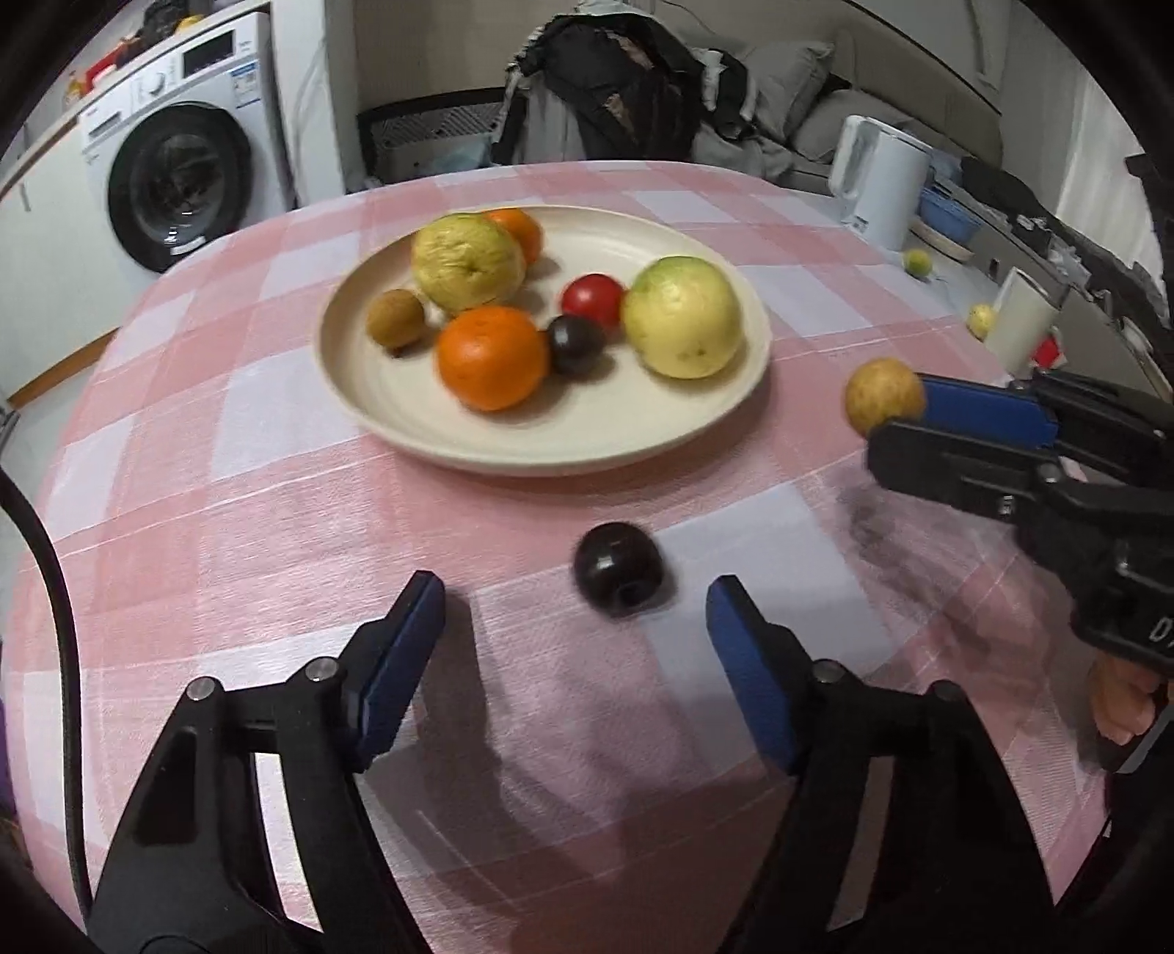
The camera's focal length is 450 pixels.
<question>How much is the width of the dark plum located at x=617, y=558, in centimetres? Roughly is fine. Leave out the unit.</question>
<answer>2</answer>
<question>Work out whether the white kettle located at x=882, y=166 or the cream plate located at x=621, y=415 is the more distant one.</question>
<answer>white kettle</answer>
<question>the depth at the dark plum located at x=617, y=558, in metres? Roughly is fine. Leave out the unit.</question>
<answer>0.11</answer>
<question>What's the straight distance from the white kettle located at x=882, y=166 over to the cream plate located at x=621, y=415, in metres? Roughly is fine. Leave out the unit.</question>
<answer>0.74</answer>
